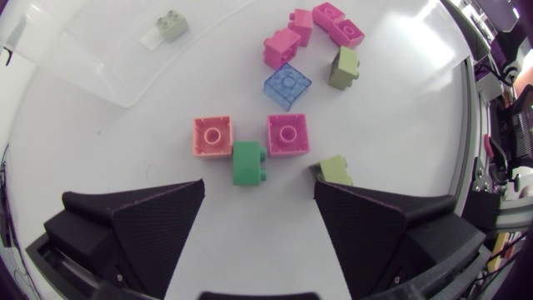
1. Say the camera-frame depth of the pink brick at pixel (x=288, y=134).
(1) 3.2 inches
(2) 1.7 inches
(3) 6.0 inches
3
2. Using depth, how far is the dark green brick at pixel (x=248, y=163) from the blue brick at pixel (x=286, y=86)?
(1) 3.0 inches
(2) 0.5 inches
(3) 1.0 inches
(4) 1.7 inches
1
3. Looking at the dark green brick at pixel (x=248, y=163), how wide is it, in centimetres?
2.0 centimetres
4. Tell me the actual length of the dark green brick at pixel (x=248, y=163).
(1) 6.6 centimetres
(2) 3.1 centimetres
2
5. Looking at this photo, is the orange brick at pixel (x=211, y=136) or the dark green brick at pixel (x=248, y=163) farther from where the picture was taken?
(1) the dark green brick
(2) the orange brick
2
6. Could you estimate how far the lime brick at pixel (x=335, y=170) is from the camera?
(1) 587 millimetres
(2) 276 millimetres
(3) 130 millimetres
3
